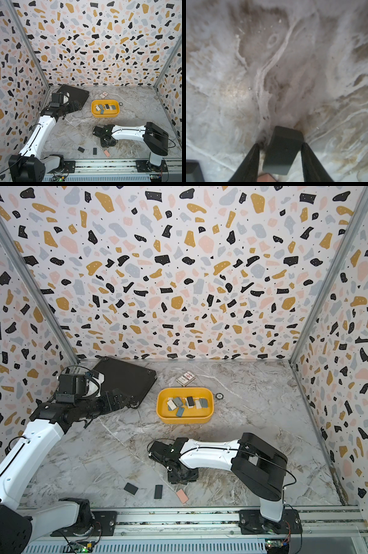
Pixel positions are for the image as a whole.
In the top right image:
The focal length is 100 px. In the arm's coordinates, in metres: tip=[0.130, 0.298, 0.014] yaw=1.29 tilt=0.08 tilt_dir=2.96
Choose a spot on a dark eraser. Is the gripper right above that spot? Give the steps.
Dark eraser: at (282, 157)
Going straight down, the gripper lands at: (281, 148)
Error right in the image ≈ 0.001 m
Error up in the image ≈ 0.000 m
Image right, in the arm's axes = (cos(yaw), sin(yaw)) = (cos(1.29), sin(1.29)) = (0.277, 0.961)
Image up, in the arm's axes = (-sin(yaw), cos(yaw)) = (-0.961, 0.277)
Move = error right × image right + error up × image up = 0.001 × (0.277, 0.961) + 0.000 × (-0.961, 0.277) = (0.000, 0.001) m
Target = tip + move = (0.130, 0.298) + (0.000, 0.001) = (0.130, 0.299) m
Length of the move = √(0.000² + 0.001²) = 0.001 m
Lined up (within 0.02 m)? 0.001 < 0.02, so yes
